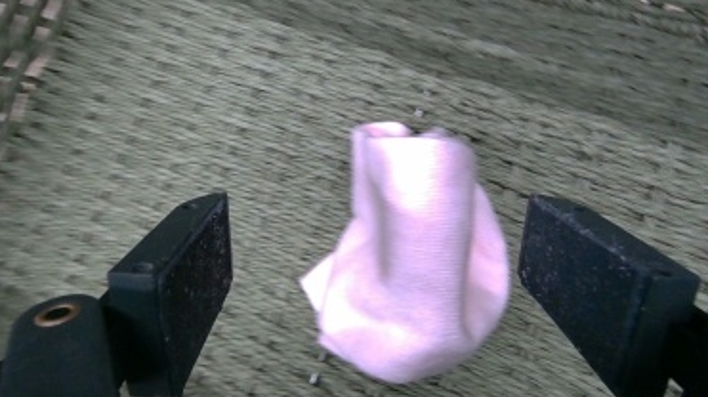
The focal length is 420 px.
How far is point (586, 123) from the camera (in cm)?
16.9
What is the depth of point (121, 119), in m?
0.20
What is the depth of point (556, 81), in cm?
17.3
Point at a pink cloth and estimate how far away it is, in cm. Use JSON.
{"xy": [418, 254], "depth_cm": 12.0}
